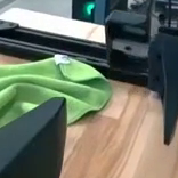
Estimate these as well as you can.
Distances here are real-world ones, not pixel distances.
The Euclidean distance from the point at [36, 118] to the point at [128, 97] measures 440 millimetres.
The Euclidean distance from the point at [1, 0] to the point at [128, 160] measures 2797 millimetres.
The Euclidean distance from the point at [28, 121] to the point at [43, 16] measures 670 millimetres.
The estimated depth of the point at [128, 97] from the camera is 527 millimetres.
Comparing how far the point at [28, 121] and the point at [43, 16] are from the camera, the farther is the point at [43, 16].
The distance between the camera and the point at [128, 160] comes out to 425 millimetres.
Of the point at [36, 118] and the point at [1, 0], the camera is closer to the point at [36, 118].
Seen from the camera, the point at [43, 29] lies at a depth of 686 millimetres.
